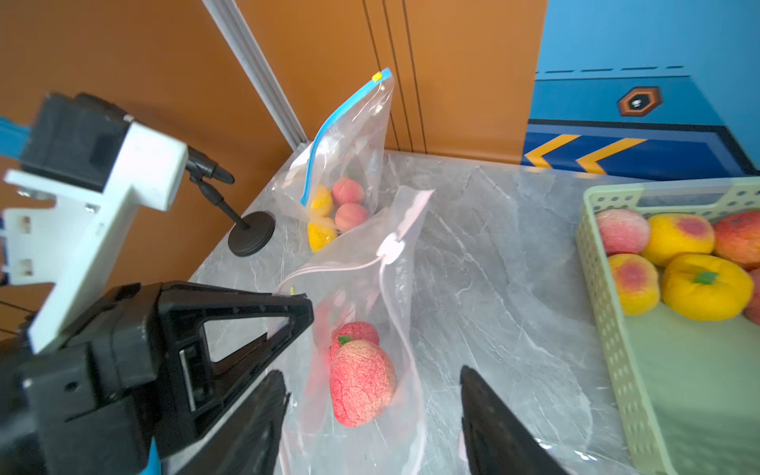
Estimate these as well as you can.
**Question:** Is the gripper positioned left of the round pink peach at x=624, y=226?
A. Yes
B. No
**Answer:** A

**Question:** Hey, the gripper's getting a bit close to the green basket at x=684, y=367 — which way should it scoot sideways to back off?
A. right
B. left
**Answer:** B

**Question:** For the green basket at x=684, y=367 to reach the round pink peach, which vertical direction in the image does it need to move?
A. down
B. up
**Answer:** B

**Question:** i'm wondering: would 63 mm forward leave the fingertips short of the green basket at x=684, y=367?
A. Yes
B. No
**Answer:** A

